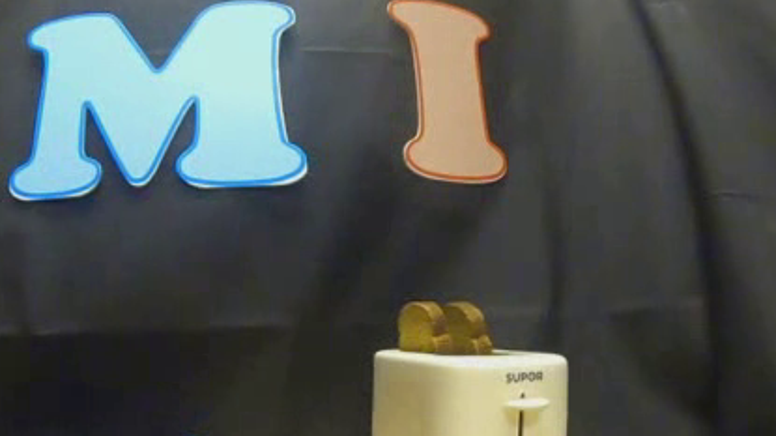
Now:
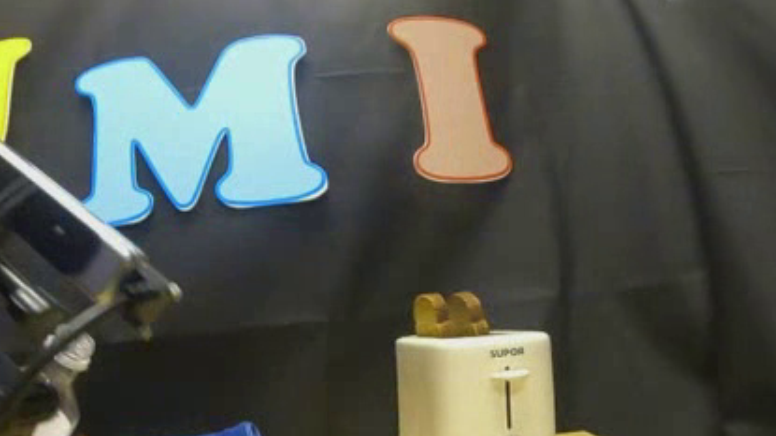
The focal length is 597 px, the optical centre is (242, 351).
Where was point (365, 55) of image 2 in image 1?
[359, 33]
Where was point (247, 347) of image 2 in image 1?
[198, 350]
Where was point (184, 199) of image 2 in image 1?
[138, 173]
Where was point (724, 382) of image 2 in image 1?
[720, 416]
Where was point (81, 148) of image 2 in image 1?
[25, 108]
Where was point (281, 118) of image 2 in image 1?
[260, 92]
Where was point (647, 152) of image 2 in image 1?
[652, 167]
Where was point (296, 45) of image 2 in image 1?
[284, 15]
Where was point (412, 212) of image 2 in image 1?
[396, 209]
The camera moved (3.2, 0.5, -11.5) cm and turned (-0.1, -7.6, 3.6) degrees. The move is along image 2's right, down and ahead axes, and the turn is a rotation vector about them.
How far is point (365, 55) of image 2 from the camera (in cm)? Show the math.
Match in image 1: (359, 33)
Lens distortion: too large to triangulate
Depth by eye ~ 77.1 cm
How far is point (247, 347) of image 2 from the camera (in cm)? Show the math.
Match in image 1: (198, 350)
Lens distortion: small
Corrected for the turn = (198, 350) rotated by (0.1, 7.6, -3.6) degrees = (277, 349)
Disparity in x = 277 - 247 = 30 px
Pixels from centre = 277 - 242 = 35 px
Depth = (focal length * move right - pixels from centre * move ahead) / disparity = (597 * 3.2 - 35 * (-11.5)) / 30 = (1910.4 - (-402.5)) / 30 = 2312.9 / 30 = 77.1 cm
